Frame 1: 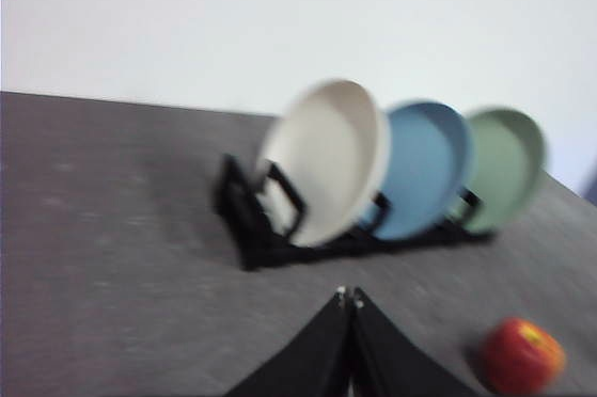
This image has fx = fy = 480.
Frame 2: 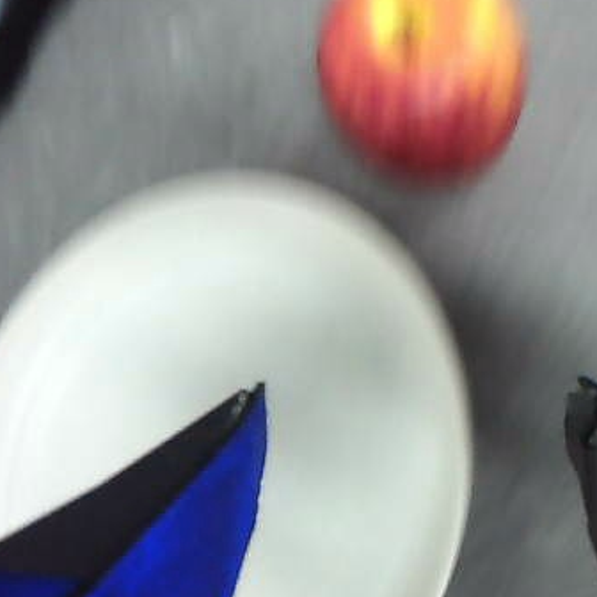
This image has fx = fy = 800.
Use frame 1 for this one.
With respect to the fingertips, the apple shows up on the right side of the frame.
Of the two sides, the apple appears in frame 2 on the right.
